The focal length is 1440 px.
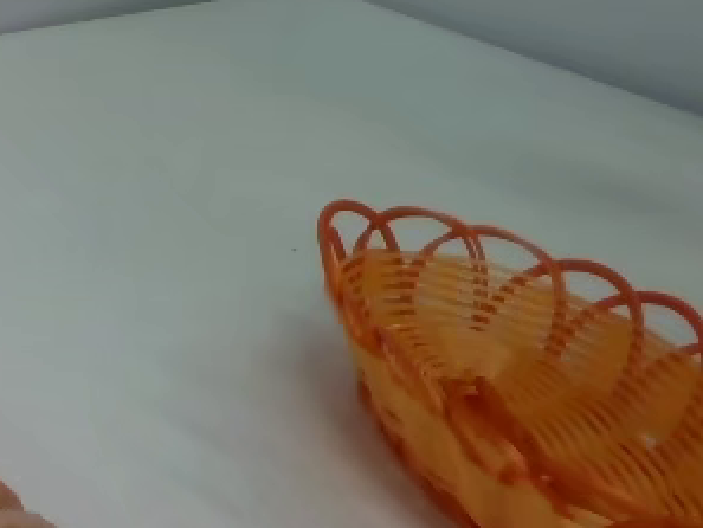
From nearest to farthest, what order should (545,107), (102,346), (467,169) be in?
(102,346)
(467,169)
(545,107)

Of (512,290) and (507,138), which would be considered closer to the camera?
(512,290)

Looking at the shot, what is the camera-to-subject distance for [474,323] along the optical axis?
449 millimetres

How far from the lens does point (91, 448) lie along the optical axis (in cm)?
36.7

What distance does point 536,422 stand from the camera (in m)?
0.437

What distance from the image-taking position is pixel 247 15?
0.829m

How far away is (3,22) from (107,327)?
0.286m

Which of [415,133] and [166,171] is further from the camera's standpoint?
[415,133]

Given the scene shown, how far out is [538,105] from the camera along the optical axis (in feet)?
2.643

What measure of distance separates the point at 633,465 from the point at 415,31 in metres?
0.518

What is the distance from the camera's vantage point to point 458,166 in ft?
2.178

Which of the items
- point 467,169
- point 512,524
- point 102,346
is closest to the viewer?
point 512,524

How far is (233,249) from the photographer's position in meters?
0.507

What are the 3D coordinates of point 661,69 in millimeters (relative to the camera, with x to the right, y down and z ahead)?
(182, -115, 874)

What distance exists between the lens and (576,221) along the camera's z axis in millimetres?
636

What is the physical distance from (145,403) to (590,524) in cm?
12.3

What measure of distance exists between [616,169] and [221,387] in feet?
1.188

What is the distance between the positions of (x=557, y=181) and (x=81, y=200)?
25.7 centimetres

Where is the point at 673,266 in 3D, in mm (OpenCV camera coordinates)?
(132, 1, 616)

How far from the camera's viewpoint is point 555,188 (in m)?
0.671

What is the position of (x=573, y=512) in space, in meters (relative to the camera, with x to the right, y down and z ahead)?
(0.052, 0.059, 0.351)

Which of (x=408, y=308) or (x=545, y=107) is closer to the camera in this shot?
(x=408, y=308)

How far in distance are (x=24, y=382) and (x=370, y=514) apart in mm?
99
